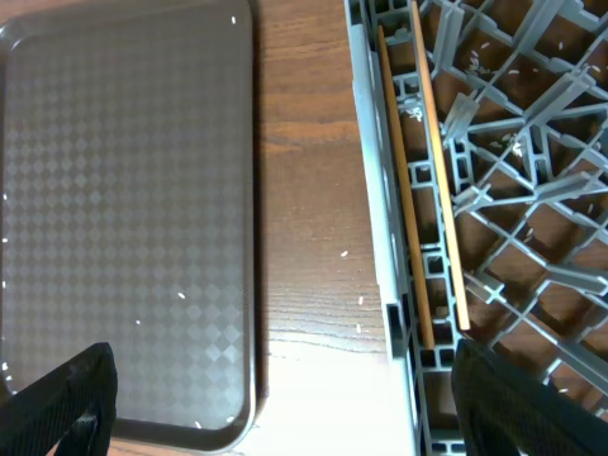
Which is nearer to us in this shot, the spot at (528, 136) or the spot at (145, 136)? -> spot at (528, 136)
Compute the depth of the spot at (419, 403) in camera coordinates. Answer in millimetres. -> 300
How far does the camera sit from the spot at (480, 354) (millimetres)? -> 90
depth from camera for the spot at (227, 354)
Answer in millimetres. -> 354
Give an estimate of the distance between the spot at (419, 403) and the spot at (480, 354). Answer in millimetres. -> 237
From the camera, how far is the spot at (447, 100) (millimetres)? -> 310
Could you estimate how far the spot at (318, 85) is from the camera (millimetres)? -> 342
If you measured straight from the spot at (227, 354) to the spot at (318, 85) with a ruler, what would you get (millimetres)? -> 241
